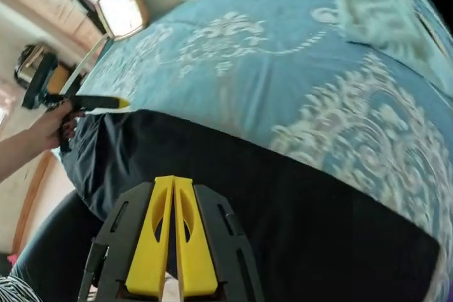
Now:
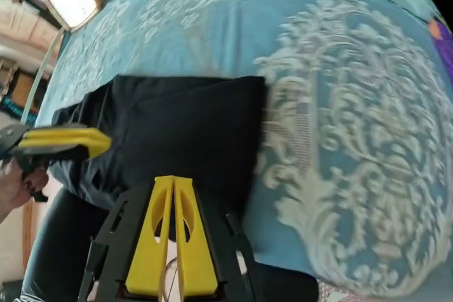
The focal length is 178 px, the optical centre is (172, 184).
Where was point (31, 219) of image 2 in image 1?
[32, 203]
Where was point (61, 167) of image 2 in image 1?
[77, 172]
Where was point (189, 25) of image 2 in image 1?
[221, 72]
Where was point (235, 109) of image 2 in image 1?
[242, 173]
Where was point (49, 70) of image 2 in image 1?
[87, 70]
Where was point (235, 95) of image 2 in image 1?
[246, 159]
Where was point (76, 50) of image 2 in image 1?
[115, 60]
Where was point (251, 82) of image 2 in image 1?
[264, 150]
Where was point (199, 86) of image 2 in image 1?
[217, 141]
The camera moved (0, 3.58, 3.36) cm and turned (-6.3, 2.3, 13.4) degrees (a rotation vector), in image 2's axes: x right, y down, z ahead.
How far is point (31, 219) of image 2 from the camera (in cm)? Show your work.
In image 1: (32, 203)
Lens distortion: too large to triangulate
Depth by eye ≈ 289.5 cm
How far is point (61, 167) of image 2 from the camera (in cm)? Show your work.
In image 1: (77, 172)
Lens distortion: too large to triangulate
Depth by eye ≈ 49.7 cm
